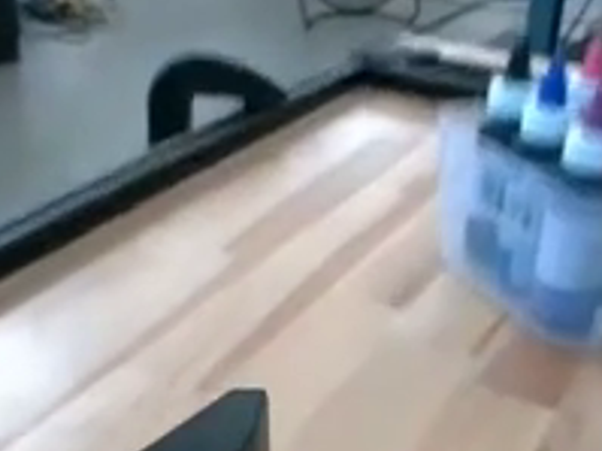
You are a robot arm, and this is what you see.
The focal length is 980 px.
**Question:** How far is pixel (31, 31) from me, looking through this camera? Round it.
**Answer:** Roughly 3.96 m

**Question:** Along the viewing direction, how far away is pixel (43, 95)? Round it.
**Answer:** Roughly 3.29 m

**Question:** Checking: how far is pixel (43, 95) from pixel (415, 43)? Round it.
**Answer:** Roughly 2.56 m

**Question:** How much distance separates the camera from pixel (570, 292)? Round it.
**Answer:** Roughly 0.46 m

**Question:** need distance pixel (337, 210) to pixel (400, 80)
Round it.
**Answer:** Roughly 0.26 m

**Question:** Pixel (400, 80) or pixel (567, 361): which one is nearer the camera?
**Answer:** Pixel (567, 361)

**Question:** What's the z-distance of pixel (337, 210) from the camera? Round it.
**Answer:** Roughly 0.61 m

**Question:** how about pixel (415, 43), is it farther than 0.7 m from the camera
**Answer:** Yep

